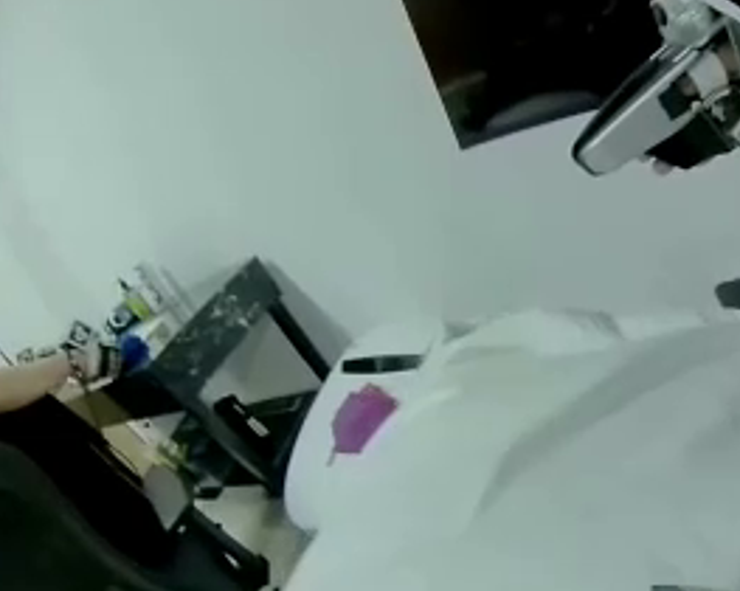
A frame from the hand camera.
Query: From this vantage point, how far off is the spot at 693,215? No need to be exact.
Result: approximately 824 mm
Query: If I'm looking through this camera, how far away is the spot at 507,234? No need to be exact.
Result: approximately 1076 mm
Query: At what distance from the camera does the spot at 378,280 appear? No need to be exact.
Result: approximately 1322 mm
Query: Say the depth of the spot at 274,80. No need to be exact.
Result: approximately 1124 mm
